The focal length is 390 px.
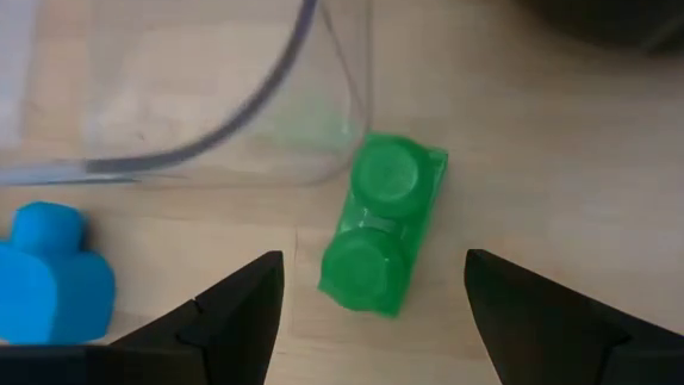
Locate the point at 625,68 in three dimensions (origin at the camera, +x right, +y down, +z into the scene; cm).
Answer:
(10.0, -4.4, 13.7)

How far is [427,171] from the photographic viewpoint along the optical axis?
0.394ft

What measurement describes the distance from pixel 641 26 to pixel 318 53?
0.119 metres

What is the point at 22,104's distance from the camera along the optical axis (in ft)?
0.687

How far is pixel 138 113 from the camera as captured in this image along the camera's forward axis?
189 mm

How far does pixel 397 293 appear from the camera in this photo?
126 millimetres

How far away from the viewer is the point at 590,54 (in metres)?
0.140

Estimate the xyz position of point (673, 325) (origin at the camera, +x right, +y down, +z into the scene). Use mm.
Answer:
(109, 44, 127)

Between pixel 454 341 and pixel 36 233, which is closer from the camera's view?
pixel 454 341

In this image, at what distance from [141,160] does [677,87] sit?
220 mm

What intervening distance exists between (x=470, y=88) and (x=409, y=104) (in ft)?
0.078

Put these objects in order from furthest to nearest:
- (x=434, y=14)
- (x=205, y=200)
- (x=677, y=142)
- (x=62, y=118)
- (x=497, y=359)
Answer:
(x=62, y=118), (x=205, y=200), (x=434, y=14), (x=677, y=142), (x=497, y=359)

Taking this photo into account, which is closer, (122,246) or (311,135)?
(311,135)

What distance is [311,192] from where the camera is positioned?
0.163 m

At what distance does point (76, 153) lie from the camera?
19.7 centimetres

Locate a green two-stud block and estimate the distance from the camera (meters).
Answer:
(381, 222), 0.128 meters

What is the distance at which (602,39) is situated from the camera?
0.457 feet

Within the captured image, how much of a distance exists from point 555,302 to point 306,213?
0.351 feet
